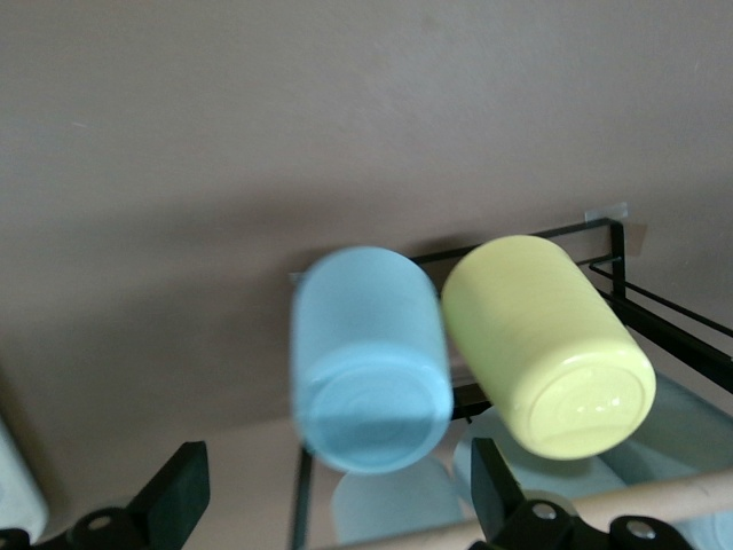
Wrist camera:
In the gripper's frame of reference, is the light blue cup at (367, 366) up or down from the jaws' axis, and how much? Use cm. 2.8 cm up
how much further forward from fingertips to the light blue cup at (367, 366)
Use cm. 0.9 cm
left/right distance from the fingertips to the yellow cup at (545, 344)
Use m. 0.075 m right
